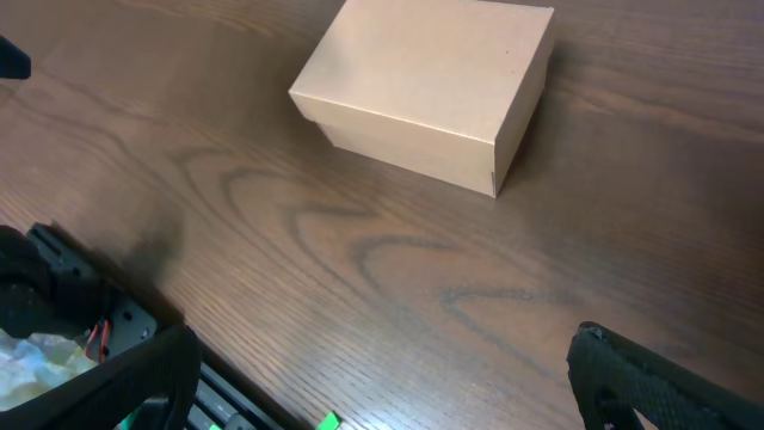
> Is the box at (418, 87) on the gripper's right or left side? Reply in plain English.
Measured against the claw, the box lies right.
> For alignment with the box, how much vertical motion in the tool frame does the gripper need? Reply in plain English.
For the arm to point straight at the box, its up/down shift in the gripper's own frame is 3.4 centimeters up.
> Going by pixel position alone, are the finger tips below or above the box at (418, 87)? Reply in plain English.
In the frame, the finger tips are below the box at (418, 87).
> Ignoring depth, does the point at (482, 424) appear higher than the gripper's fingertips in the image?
No.
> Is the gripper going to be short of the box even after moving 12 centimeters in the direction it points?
Yes
